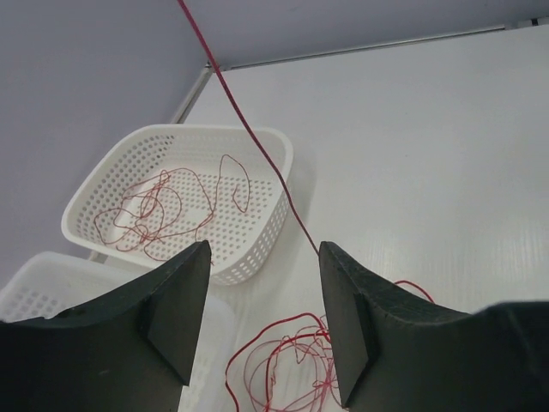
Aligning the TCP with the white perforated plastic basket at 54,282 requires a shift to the left.
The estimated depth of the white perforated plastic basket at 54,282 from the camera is 18.1 inches.
